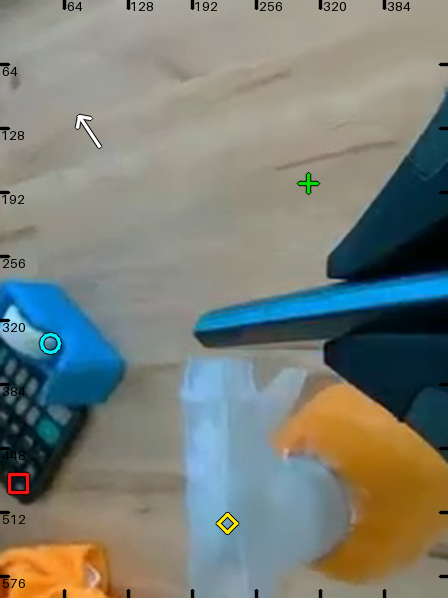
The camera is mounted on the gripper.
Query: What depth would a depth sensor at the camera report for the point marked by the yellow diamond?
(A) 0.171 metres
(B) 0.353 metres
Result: A
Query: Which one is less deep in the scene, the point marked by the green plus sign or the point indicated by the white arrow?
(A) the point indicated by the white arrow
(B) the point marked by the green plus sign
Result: B
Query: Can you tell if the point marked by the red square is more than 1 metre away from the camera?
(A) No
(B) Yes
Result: A
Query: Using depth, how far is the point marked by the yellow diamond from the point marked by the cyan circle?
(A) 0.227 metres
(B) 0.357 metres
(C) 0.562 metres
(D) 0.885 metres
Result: B
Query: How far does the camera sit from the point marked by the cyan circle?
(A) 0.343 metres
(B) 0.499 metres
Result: B
